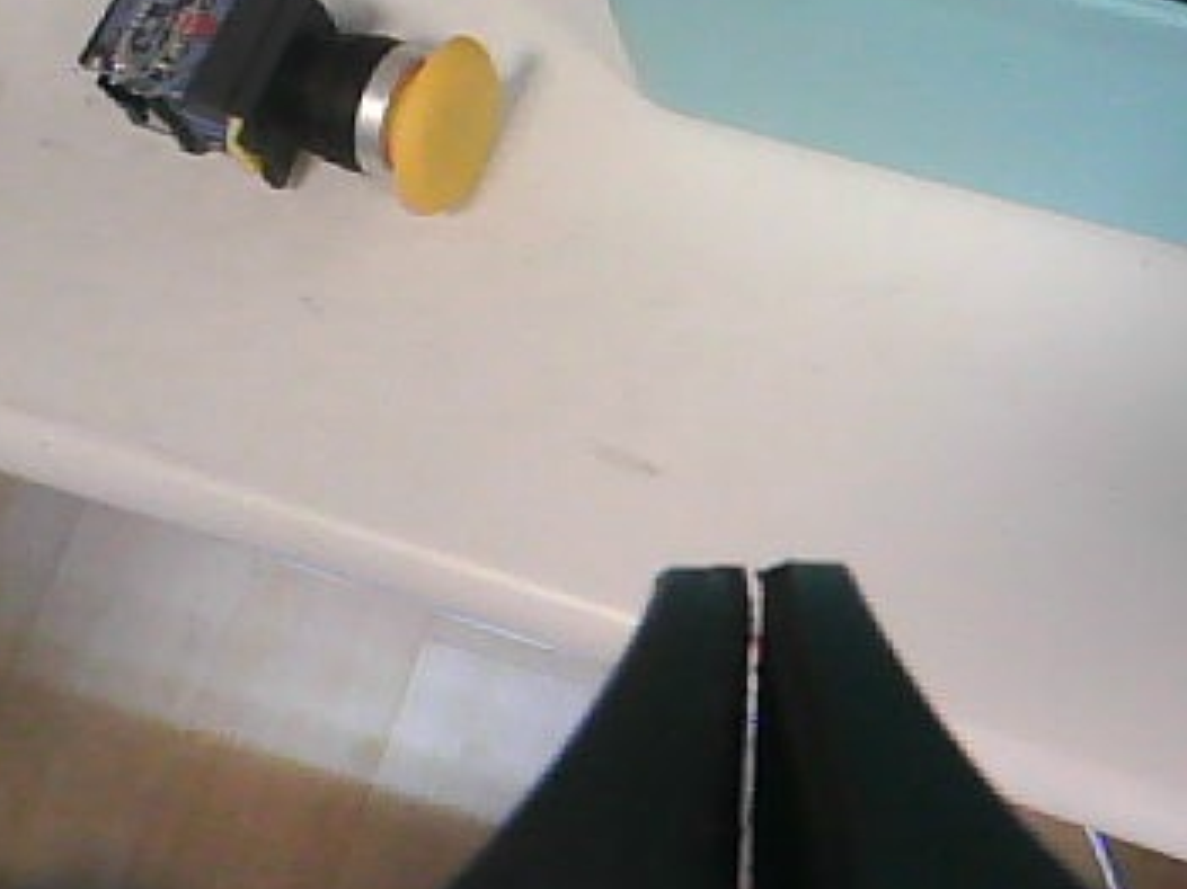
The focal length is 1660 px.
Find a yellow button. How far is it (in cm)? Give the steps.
Pixel: (444, 119)
Endpoints: (443, 45), (443, 211)
Size in pixels = 211 − 45 = 166 px
Physical size ≈ 3.7 cm
Depth = focal length × physical size ÷ size in pixels = 1660 × 3.7 ÷ 166 = 37.0 cm
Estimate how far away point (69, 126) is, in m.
0.381
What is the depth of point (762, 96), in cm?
35.7
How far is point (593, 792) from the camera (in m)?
0.082
